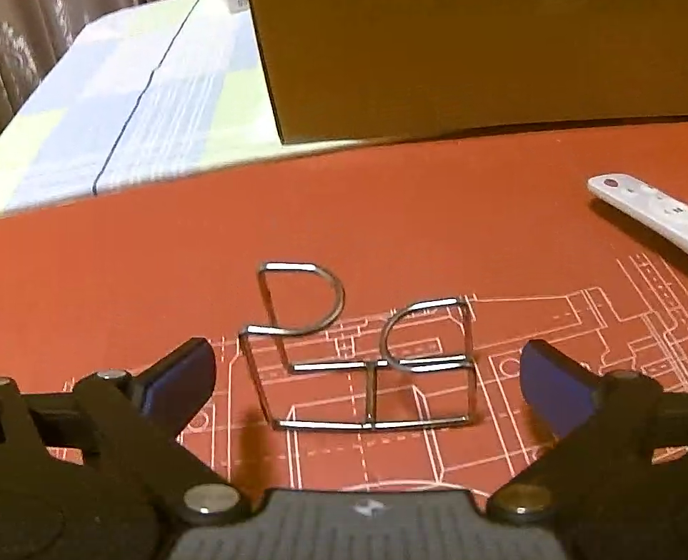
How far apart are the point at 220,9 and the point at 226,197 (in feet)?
1.218

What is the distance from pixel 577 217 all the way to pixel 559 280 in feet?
0.143

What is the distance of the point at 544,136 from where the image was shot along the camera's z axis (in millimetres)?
285

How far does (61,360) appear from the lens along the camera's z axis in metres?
0.212

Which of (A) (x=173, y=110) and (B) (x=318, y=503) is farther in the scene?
(A) (x=173, y=110)

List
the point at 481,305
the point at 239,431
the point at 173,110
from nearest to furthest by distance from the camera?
the point at 239,431 → the point at 481,305 → the point at 173,110

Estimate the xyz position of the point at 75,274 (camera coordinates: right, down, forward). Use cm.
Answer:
(-13.9, 0.0, 25.2)

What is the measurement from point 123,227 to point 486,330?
19.9cm

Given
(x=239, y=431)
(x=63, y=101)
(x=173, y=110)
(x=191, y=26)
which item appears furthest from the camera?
(x=191, y=26)

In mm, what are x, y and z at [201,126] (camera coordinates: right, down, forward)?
(-97, -101, 340)

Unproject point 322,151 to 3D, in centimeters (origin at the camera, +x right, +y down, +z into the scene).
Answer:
(-1.3, -7.4, 30.1)

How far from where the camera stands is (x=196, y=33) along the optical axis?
0.485 meters

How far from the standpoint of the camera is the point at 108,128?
0.362 meters

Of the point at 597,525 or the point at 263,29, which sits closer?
the point at 597,525

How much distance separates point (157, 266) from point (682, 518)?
9.46 inches

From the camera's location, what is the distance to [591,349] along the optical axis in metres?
0.182

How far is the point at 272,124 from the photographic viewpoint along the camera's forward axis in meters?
0.327

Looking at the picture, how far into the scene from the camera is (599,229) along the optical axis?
0.739ft

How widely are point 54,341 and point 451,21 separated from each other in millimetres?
250

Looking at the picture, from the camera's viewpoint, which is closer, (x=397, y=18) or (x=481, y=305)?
(x=481, y=305)

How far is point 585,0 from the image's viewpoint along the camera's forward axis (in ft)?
0.746

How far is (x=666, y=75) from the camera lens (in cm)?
25.5

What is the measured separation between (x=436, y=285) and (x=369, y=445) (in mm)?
77
